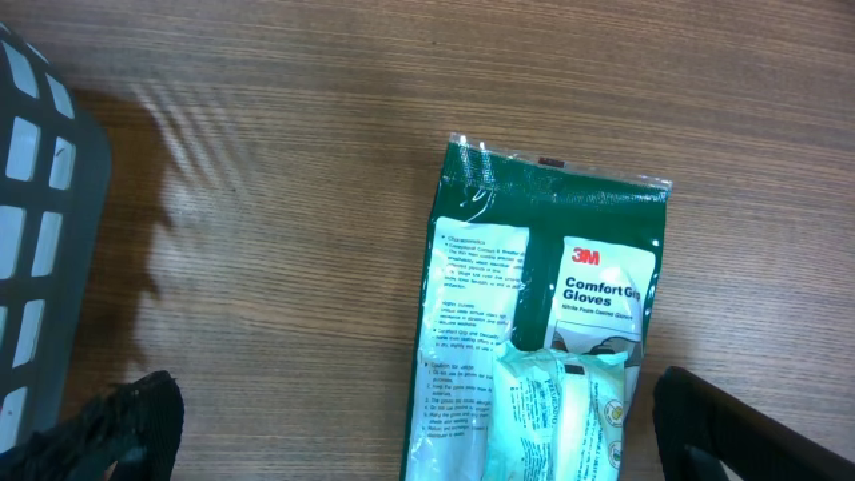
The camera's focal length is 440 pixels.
Relative to my fingertips, how far to the side is the green plastic glove package at <548, 229>?
=> 65mm to the right.
How far must the end effector move forward until its tips are level with the green plastic glove package at <548, 229>?
=> 144mm.
